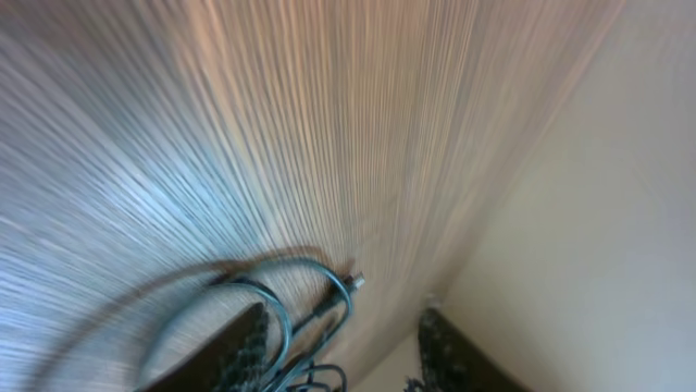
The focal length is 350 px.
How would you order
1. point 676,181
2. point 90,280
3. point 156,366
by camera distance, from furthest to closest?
point 676,181, point 156,366, point 90,280

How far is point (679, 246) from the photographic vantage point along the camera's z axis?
0.41 m

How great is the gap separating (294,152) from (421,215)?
0.21 meters

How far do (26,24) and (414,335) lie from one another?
1181mm

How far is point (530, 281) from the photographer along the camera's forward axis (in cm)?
68.1

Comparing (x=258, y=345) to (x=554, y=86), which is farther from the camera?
(x=554, y=86)

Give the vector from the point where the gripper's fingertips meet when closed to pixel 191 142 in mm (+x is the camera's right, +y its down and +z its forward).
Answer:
(-49, -51, 18)

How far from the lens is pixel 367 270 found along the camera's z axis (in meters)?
0.34

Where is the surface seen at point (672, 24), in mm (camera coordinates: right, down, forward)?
(285, -152, 308)

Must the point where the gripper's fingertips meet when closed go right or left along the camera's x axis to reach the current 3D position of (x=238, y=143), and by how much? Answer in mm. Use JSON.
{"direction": "left", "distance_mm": 38}

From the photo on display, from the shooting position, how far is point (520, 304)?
750 millimetres

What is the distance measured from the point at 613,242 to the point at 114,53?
0.59 m

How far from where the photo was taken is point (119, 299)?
13.8 centimetres

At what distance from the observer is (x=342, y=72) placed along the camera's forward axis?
13.7 cm

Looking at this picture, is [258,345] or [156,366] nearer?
[258,345]

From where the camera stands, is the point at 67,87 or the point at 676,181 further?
the point at 676,181

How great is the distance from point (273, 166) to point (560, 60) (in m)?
0.29

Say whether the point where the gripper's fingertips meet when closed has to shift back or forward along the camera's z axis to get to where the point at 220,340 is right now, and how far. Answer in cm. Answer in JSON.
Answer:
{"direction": "back", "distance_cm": 2.6}

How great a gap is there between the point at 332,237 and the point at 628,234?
0.44m

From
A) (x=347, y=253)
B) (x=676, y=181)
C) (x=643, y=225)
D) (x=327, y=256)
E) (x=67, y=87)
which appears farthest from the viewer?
(x=643, y=225)

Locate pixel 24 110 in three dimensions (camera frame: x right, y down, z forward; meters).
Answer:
(-0.072, -0.019, 0.078)

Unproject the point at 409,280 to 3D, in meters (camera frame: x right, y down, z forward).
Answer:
(0.089, 0.122, 0.516)

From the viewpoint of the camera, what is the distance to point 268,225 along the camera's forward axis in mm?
174

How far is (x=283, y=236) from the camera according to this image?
0.628 feet

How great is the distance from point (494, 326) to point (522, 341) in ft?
0.26

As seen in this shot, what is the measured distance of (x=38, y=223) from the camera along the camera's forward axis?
0.10m

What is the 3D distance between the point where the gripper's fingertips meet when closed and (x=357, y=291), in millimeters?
268
